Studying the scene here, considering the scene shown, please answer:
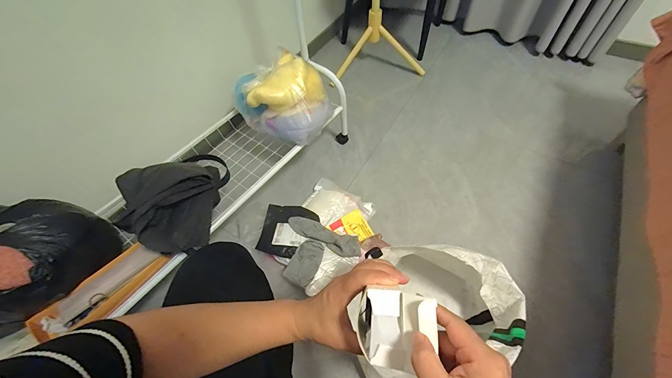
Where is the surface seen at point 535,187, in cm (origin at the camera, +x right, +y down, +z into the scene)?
(66.5, -0.5, 96.4)

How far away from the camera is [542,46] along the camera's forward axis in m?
1.414

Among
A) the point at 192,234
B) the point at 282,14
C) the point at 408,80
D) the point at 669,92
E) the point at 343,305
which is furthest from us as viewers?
the point at 408,80

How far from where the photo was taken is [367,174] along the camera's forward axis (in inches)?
40.95

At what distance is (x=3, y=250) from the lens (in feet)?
1.714

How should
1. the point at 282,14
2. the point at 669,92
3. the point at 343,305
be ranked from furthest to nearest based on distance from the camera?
1. the point at 282,14
2. the point at 669,92
3. the point at 343,305

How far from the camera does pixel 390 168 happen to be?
3.456 ft

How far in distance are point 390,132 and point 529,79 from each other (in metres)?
0.819

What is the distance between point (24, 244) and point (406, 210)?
91.2 cm

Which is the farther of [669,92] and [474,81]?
[474,81]

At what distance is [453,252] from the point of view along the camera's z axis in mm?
596

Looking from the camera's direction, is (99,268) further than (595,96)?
No

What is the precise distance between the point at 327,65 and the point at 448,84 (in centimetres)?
63.8

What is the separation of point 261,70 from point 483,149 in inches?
33.23

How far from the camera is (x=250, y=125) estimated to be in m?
0.907

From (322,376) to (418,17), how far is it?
68.61 inches

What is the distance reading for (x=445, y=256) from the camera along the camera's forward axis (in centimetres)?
80.9

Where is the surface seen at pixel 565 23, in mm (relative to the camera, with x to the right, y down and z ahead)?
(1033, -746, 1300)

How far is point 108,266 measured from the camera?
67.0 centimetres

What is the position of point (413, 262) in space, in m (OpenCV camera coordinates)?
(0.224, 0.212, 0.829)

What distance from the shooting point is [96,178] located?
3.258 feet

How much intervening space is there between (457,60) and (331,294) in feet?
4.970

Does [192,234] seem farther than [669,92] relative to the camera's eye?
No
